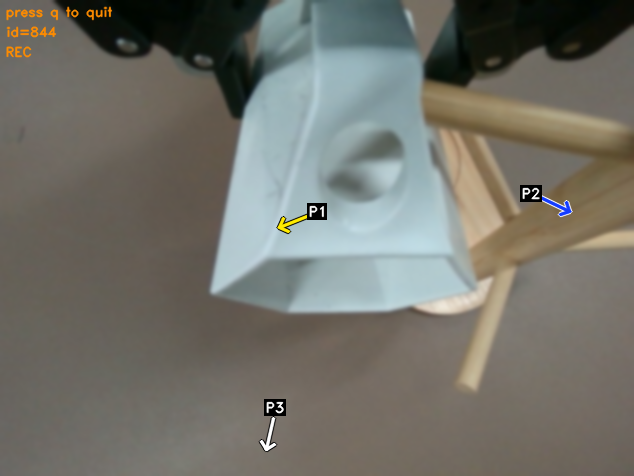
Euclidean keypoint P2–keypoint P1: 11.2 cm.
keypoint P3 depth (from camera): 32.8 cm.
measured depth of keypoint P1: 10.5 cm.
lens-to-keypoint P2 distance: 14.3 cm.
